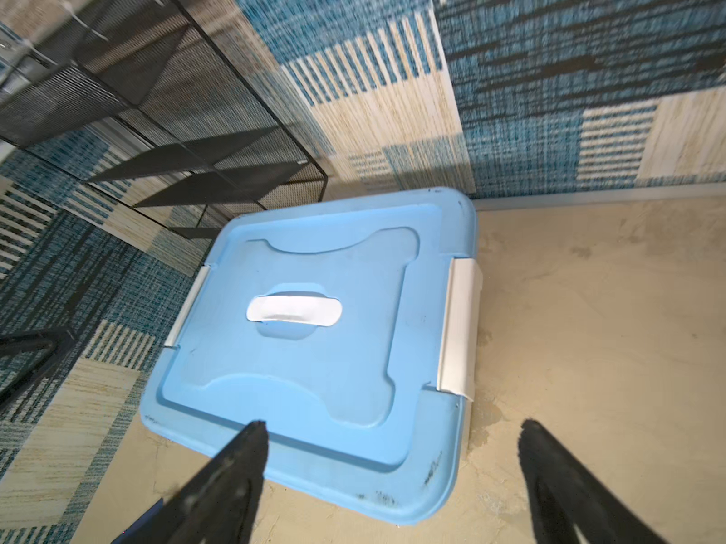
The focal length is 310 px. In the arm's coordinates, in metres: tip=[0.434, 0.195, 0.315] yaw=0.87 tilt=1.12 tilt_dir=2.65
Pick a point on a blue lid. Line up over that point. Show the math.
Blue lid: at (316, 358)
Where the gripper would land: (502, 479)
Gap right in the picture ~ -0.113 m
Gap up in the picture ~ 0.075 m
Picture right, in the arm's axes = (cos(yaw), sin(yaw)) = (cos(0.87), sin(0.87)) = (0.645, 0.764)
Picture up, in the arm's axes = (-sin(yaw), cos(yaw)) = (-0.764, 0.645)
Move = gap right * picture right + gap up * picture up = -0.113 * (0.645, 0.764) + 0.075 * (-0.764, 0.645) = (-0.130, -0.038) m
Target = tip + move = (0.434, 0.195) + (-0.130, -0.038) = (0.304, 0.157) m
Distance to move = sqrt((-0.130)**2 + (-0.038)**2) = 0.135 m
Lined up before moving (within 0.02 m)? 0.135 >= 0.02, so no
